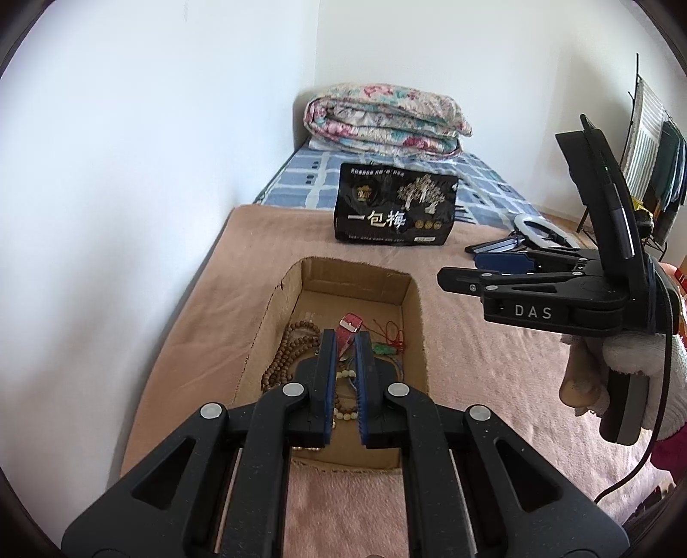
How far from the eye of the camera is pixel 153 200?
28.4cm

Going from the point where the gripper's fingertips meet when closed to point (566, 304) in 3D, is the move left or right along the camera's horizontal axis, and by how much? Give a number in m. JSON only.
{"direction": "right", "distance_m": 0.102}

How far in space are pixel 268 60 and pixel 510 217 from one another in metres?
0.875

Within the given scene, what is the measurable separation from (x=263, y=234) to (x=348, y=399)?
0.361 meters

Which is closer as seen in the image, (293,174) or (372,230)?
(372,230)

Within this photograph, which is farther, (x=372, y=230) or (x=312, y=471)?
(x=372, y=230)

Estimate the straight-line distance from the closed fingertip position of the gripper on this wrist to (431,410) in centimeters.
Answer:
7.2

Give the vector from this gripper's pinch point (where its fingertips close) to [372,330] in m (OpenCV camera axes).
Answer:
(0.037, 0.044, 0.215)

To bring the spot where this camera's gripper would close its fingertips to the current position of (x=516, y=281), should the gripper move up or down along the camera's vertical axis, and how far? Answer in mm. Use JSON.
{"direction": "up", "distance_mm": 29}

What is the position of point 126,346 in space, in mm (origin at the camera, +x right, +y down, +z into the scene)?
(-274, 94, 239)

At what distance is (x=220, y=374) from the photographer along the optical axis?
0.911 feet

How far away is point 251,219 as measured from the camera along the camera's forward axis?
530mm

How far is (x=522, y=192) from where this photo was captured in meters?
1.574

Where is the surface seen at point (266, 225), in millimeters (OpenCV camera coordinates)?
(-162, -97, 528)

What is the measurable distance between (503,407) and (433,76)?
1613 mm

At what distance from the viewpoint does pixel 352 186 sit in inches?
17.68

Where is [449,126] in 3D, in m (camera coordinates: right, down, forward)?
(0.446, -0.620, 0.946)

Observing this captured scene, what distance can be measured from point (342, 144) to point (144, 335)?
1.009 metres

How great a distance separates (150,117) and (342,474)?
1.566ft

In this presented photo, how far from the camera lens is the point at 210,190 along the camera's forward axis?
44.2 cm

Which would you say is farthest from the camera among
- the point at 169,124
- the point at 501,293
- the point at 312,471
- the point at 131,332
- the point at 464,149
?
the point at 464,149

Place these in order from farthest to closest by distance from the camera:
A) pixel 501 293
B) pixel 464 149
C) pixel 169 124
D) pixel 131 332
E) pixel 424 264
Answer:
pixel 464 149 → pixel 424 264 → pixel 169 124 → pixel 131 332 → pixel 501 293

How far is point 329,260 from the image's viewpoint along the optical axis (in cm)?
36.5

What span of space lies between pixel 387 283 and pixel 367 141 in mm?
870

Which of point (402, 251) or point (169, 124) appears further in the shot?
point (402, 251)

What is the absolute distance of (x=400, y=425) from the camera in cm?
6.3

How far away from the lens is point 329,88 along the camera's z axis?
0.901 m
